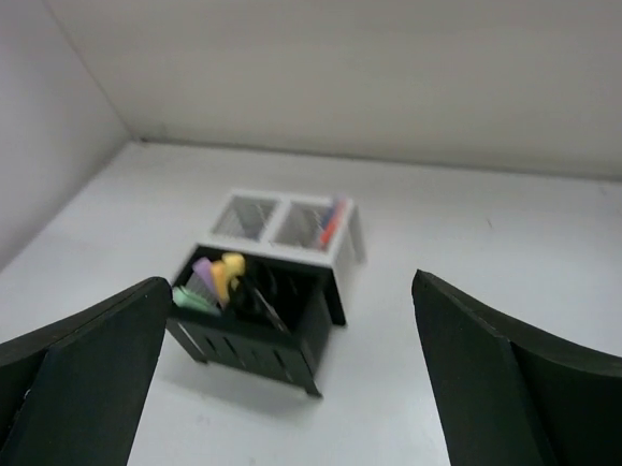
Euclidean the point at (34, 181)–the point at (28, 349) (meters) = 0.950
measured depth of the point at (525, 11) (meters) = 0.542
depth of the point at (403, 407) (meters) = 0.490
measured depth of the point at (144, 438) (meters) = 0.523
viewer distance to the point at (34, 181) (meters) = 0.867
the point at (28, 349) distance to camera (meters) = 0.082
